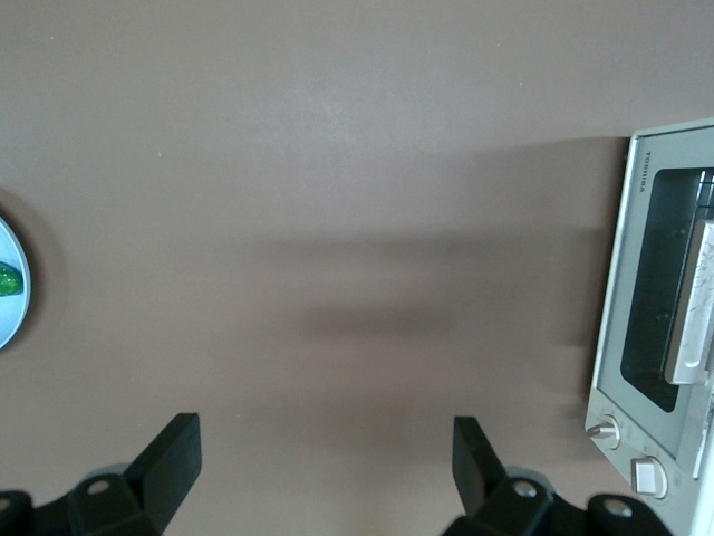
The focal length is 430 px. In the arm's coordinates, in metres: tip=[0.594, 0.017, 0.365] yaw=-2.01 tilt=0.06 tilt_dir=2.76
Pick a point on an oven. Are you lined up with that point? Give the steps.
Oven: at (657, 324)
Going straight down, the gripper lands at: (353, 254)
Offset right in the picture ≈ 0.295 m
Offset up in the picture ≈ -0.057 m
Picture right, in the arm's axes = (cos(yaw), sin(yaw)) = (cos(-2.01), sin(-2.01)) = (-0.425, -0.905)
Picture up, in the arm's axes = (-sin(yaw), cos(yaw)) = (0.905, -0.425)
Move = offset right × picture right + offset up × picture up = 0.295 × (-0.425, -0.905) + (-0.057) × (0.905, -0.425) = (-0.177, -0.243) m
New position = tip + move = (0.594, 0.017) + (-0.177, -0.243) = (0.417, -0.226) m
Length of the move = √((-0.177)² + (-0.243)²) = 0.301 m
Lined up (within 0.02 m)? 0.301 ≥ 0.02, so no
